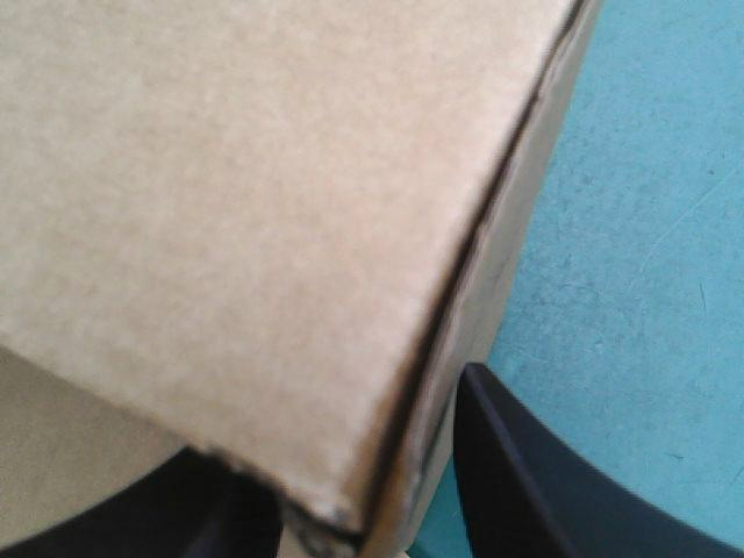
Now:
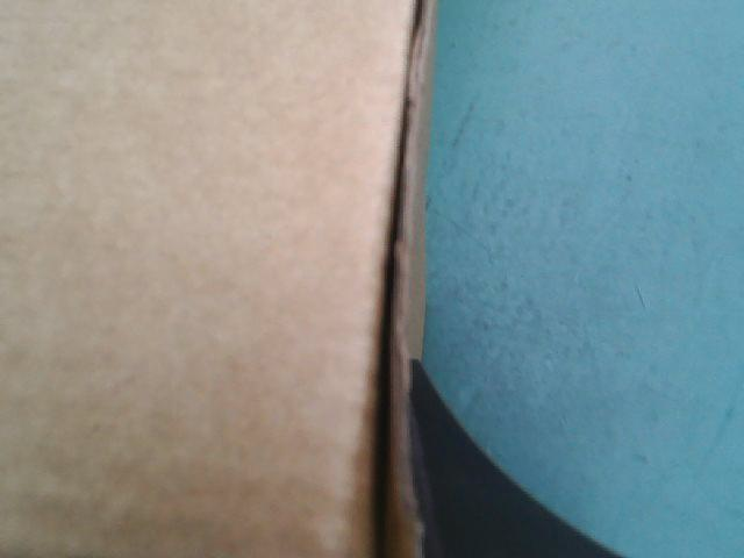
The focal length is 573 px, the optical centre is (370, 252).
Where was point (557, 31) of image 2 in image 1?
[662, 6]
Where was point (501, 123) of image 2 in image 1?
[588, 96]
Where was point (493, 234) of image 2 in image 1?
[562, 209]
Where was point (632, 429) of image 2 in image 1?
[673, 424]
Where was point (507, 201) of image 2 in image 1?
[582, 178]
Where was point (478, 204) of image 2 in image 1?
[551, 176]
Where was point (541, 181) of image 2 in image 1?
[620, 163]
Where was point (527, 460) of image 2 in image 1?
[562, 438]
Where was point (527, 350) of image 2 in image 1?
[579, 331]
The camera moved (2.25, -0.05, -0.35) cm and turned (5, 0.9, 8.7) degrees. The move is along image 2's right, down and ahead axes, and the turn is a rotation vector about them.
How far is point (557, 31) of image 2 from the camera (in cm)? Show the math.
Same point in image 1: (662, 6)
Lens distortion: small
Without the rotation = (662, 6) rotated by (-5, -0.9, -8.7) degrees = (606, 26)
Parallax in x = 606 − 557 = 49 px
Pixels from centre = 606 − 370 = 236 px
Depth = (focal length × move right − pixels from centre × move ahead) ÷ parallax = (573 × 2.25 − 236 × (-0.35)) ÷ 49 = (1289.25 − (-82.6)) ÷ 49 = 1371.85 ÷ 49 = 28.0 cm
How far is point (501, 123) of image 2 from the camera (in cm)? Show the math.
Same point in image 1: (588, 96)
Lens distortion: small
Without the rotation = (588, 96) rotated by (-5, -0.9, -8.7) degrees = (552, 120)
Parallax in x = 552 − 501 = 51 px
Pixels from centre = 552 − 370 = 182 px
Depth = (focal length × move right − pixels from centre × move ahead) ÷ parallax = (573 × 2.25 − 182 × (-0.35)) ÷ 51 = (1289.25 − (-63.7)) ÷ 51 = 1352.95 ÷ 51 = 26.5 cm
